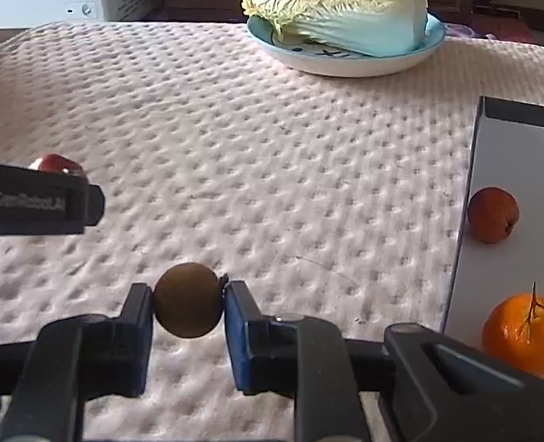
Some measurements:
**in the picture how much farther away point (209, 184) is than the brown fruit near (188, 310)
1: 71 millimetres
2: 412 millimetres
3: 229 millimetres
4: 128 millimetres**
3

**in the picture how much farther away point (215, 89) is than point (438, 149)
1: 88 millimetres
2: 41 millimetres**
1

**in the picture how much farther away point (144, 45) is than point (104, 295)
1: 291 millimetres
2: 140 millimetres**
1

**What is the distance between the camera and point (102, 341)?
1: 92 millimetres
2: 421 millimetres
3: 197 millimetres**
1

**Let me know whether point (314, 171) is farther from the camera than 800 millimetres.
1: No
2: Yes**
1

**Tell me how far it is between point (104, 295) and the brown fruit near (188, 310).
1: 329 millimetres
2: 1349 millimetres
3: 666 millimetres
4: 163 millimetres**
4

